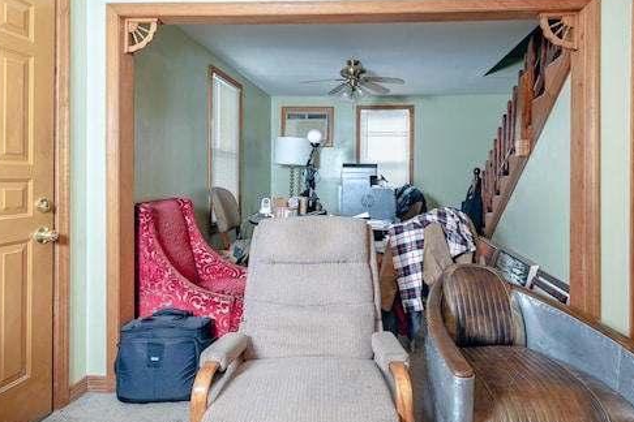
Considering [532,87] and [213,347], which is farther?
[532,87]

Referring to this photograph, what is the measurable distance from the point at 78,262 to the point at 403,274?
184 cm

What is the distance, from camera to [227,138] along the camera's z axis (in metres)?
4.40

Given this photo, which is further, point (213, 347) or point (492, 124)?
point (492, 124)

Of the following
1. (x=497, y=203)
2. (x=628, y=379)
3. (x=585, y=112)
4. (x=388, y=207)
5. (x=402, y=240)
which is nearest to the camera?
(x=628, y=379)

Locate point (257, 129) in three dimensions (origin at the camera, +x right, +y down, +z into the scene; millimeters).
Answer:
(-755, -1049, 5429)

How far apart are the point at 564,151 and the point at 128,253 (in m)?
2.58

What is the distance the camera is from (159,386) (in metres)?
2.21

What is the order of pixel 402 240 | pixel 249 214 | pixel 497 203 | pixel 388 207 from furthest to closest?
pixel 249 214, pixel 388 207, pixel 497 203, pixel 402 240

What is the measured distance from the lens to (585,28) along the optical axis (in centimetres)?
199

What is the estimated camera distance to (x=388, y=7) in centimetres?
209

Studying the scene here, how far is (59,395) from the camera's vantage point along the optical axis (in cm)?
220

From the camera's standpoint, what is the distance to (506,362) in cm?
168

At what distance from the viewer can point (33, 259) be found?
80.3 inches

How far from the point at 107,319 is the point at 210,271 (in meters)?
0.70

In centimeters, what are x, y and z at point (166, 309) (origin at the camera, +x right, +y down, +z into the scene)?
(-82, 53, 236)

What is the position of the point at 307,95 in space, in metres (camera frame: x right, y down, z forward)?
(-0.13, -1.62, 5.88)

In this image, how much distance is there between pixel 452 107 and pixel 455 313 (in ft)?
14.7

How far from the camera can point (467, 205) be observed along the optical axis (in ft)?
14.4

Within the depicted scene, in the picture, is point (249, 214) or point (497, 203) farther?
point (249, 214)

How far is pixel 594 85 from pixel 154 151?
2649 mm

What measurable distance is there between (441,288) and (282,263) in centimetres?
75

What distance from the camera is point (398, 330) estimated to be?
283 centimetres
